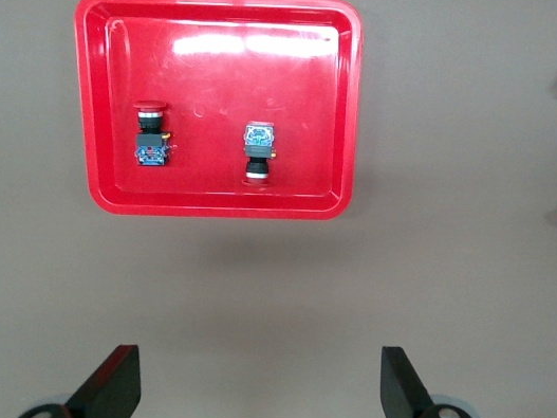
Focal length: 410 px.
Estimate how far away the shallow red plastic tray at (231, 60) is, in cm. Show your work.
Actual size: about 33.1 cm
Opposite edges: (81, 100), (357, 111)
Size in the image = sqrt((357 - 81)^2 + (111 - 100)^2) = 276 px
Distance = focal length * actual size / size in the image = 410 * 33.1 / 276 = 49.2 cm
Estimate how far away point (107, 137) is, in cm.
51.5
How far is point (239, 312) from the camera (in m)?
0.587
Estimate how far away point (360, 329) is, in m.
0.599
